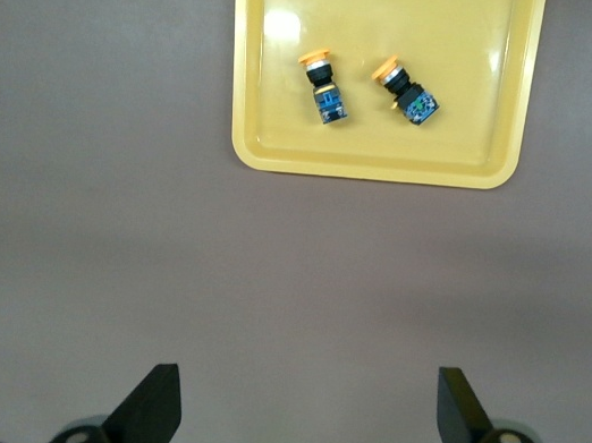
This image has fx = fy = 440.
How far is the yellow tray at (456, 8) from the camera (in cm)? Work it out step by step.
Physical span ≈ 33.7 cm
Edge pixels: (235, 58), (533, 66)
Span in pixels = √((533 − 235)² + (66 − 58)²) = 298 px
Distance from the camera = focal length × physical span ÷ span in pixels = 440 × 33.7 ÷ 298 = 49.8 cm
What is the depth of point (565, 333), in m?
0.586
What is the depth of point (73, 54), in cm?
52.0
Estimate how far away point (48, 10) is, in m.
0.508
